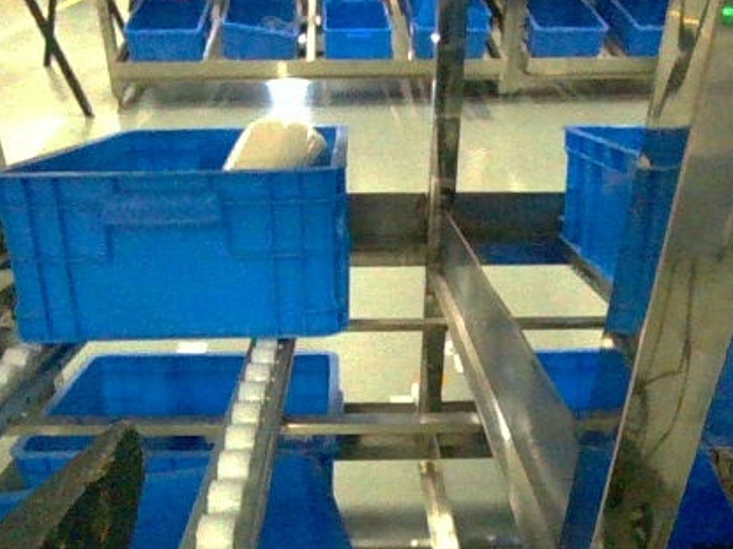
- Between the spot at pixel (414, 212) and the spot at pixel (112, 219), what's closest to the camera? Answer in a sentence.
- The spot at pixel (112, 219) is nearer.
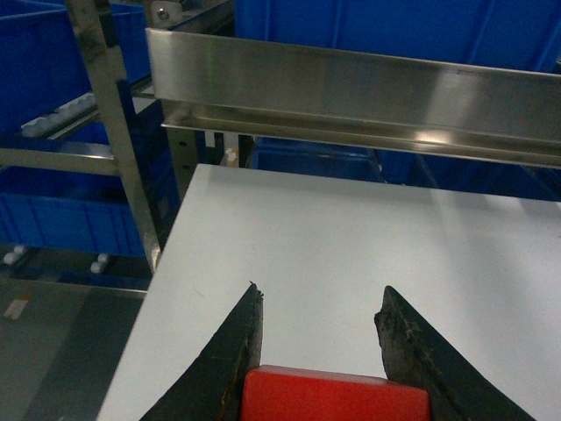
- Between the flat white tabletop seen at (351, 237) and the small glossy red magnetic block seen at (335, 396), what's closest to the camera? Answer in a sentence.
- The small glossy red magnetic block is nearer.
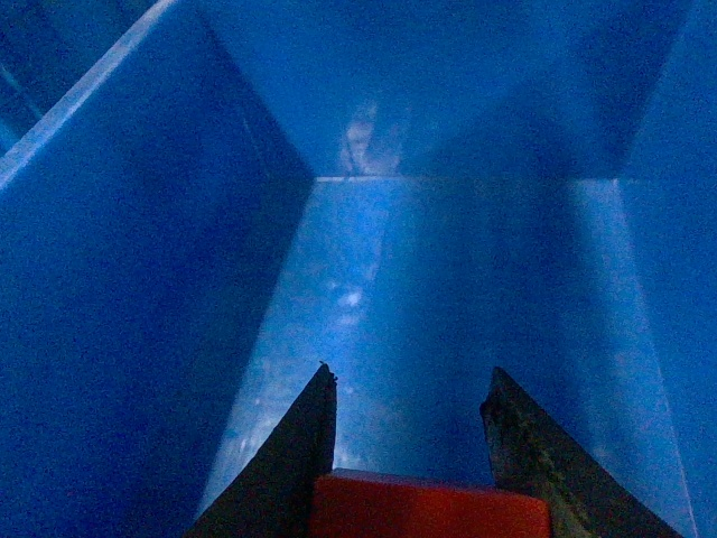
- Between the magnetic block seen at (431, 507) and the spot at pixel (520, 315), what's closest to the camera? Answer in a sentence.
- The magnetic block seen at (431, 507) is nearer.
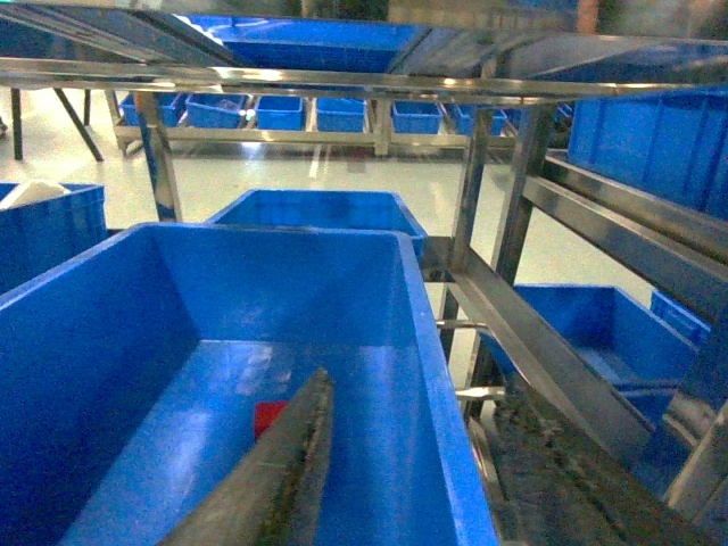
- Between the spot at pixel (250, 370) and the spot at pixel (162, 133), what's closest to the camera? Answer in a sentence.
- The spot at pixel (250, 370) is nearer.
